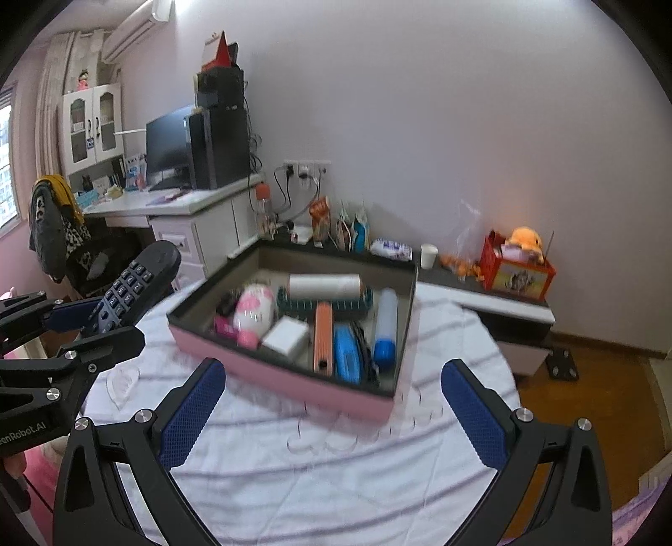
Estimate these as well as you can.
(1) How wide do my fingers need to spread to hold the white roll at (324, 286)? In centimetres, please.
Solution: Somewhere near 3.7 centimetres.
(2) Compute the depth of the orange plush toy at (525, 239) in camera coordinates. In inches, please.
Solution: Roughly 32.7 inches.
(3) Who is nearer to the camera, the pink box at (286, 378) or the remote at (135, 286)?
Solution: The remote sits closer.
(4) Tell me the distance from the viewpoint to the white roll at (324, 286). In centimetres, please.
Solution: Estimated at 35.0 centimetres.
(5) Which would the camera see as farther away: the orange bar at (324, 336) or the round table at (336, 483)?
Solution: The orange bar is further.
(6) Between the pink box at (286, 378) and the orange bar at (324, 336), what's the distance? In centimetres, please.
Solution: Around 7.7 centimetres, point to point.
